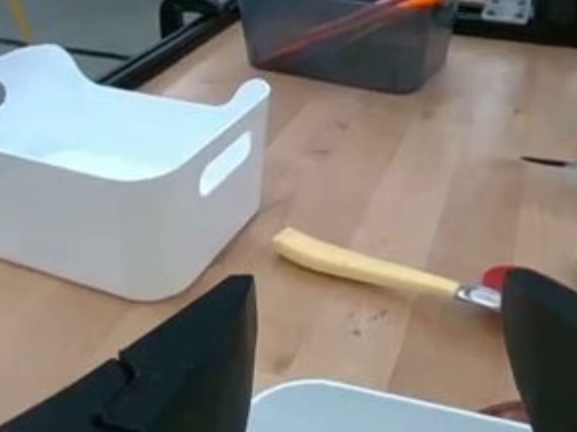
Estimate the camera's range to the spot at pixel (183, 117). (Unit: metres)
Roughly 0.413 metres.
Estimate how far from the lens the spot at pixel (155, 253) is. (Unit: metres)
The depth is 0.318 metres.
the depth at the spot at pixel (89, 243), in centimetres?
About 32.3 centimetres.
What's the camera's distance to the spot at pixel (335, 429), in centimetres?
The camera is 19.5 centimetres from the spot at pixel (335, 429).
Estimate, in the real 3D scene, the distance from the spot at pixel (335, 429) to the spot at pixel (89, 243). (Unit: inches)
Around 7.0 inches.
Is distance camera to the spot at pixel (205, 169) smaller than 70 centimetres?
Yes
